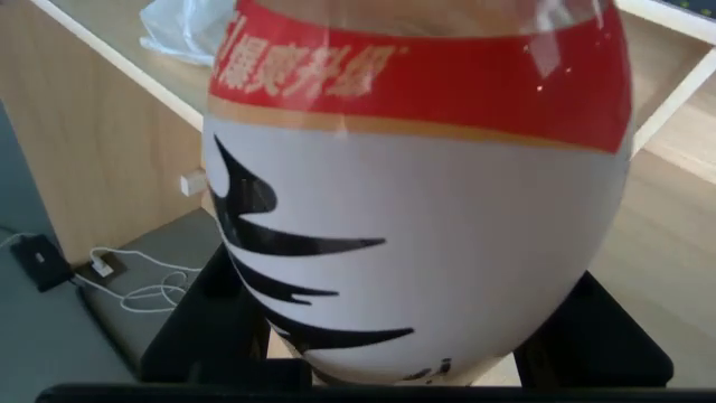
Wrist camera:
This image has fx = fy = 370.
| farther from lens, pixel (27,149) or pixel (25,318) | pixel (25,318) |
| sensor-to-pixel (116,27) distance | 0.403 metres |
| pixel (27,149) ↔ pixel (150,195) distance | 0.374 metres |
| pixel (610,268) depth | 0.329 metres |
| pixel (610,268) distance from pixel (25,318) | 1.432 metres |
